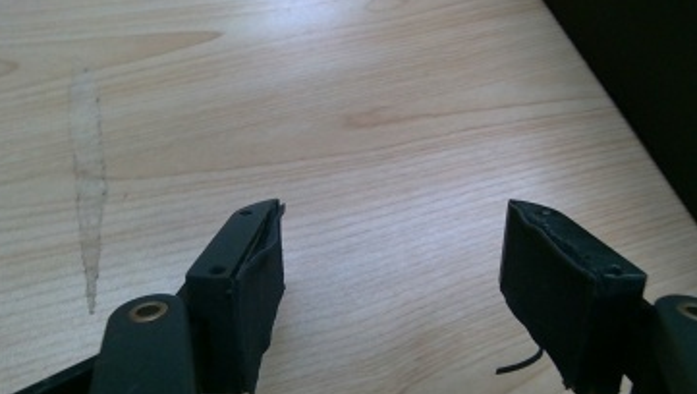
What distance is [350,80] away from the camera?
0.167 meters

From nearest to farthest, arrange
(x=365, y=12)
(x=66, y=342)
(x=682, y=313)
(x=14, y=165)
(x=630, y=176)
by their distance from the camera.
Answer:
1. (x=682, y=313)
2. (x=66, y=342)
3. (x=14, y=165)
4. (x=630, y=176)
5. (x=365, y=12)

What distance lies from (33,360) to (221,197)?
0.068 metres

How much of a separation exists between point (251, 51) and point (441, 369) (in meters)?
0.136

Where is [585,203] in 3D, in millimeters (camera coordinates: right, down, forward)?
(89, 3, 154)

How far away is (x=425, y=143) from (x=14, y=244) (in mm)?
138

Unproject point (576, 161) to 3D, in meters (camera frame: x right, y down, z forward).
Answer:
(0.089, -0.014, 0.162)

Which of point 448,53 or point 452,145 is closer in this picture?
point 452,145

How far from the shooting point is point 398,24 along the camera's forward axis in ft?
0.604

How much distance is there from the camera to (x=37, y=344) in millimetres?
117

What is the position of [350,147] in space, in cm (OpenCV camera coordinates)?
(0.1, -1.8, 15.4)

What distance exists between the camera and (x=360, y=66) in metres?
0.171

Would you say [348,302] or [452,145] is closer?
[348,302]

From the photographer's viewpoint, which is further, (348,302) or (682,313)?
(348,302)

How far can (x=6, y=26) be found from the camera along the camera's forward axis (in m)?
0.162

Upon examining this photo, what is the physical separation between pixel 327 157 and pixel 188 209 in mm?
50

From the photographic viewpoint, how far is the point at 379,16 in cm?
18.5

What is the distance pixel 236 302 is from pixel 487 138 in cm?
12.4

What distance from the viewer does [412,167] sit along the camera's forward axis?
153 mm

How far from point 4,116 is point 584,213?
207 mm

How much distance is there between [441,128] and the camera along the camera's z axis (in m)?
0.162

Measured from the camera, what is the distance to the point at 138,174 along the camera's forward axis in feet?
0.463

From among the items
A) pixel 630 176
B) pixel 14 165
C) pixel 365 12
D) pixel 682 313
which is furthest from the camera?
pixel 365 12
